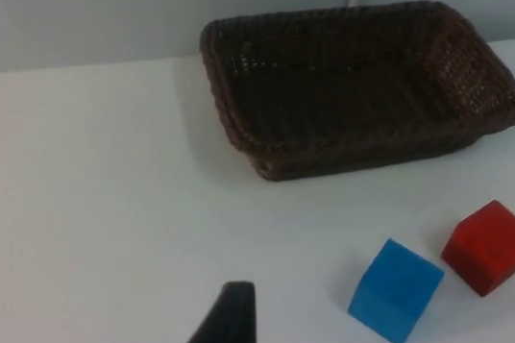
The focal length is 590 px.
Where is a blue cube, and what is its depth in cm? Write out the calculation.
Pixel: (394, 293)
Endpoints: (372, 328), (417, 254)
Size in the image = √((417 − 372)² + (328 − 254)²) = 87 px
Physical size ≈ 6.7 cm
Distance from the camera = focal length × physical size ÷ size in the image = 590 × 6.7 ÷ 87 = 45.4 cm
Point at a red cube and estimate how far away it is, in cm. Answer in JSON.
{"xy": [490, 245], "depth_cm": 47.0}
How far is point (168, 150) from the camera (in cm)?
57.2
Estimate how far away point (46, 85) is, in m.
0.62
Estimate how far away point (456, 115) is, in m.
0.62
